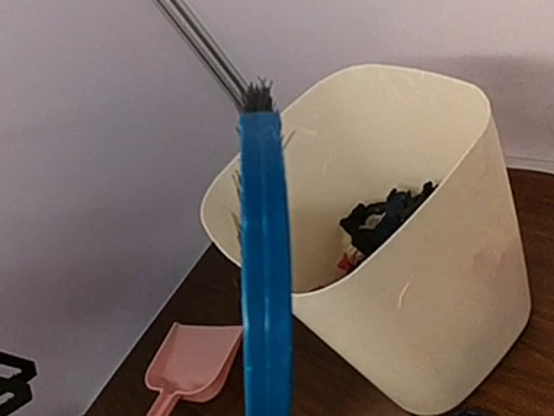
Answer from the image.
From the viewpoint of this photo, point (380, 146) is 47 cm away.
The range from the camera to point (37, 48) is 67 cm.
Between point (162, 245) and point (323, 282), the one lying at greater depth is point (162, 245).
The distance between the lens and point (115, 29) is 75 cm.
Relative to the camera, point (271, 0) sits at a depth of 68 cm.
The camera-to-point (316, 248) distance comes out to 50 cm.
